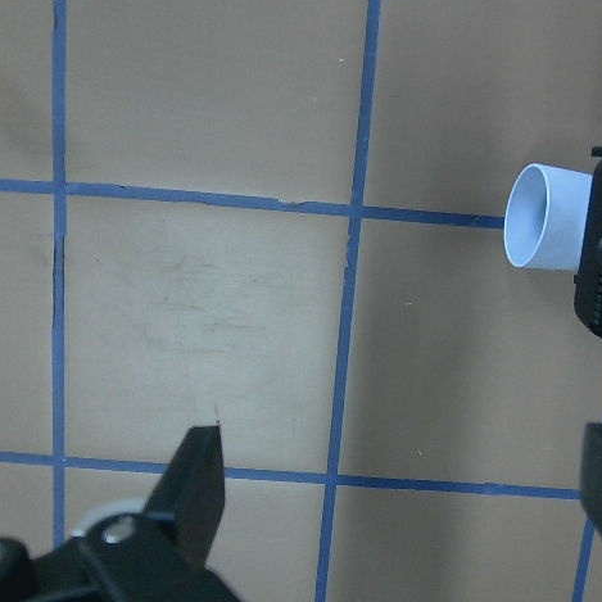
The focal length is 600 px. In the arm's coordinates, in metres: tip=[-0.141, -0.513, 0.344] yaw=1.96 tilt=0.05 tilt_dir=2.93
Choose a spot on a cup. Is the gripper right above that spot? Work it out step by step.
Cup: at (546, 243)
Spot straight below the gripper: (369, 271)
Gap right in the image: about 0.124 m
Gap up in the image: about 0.027 m
Image right, in the arm's axes = (cos(yaw), sin(yaw)) = (cos(1.96), sin(1.96)) = (-0.379, 0.925)
Image up, in the arm's axes = (-sin(yaw), cos(yaw)) = (-0.925, -0.379)
Move = gap right * image right + gap up * image up = 0.124 * (-0.379, 0.925) + 0.027 * (-0.925, -0.379) = (-0.072, 0.104) m
New position = tip + move = (-0.141, -0.513) + (-0.072, 0.104) = (-0.213, -0.409) m
Length of the move = sqrt((-0.072)^2 + 0.104^2) = 0.126 m
Lined up (within 0.02 m)? 0.126 >= 0.02, so no
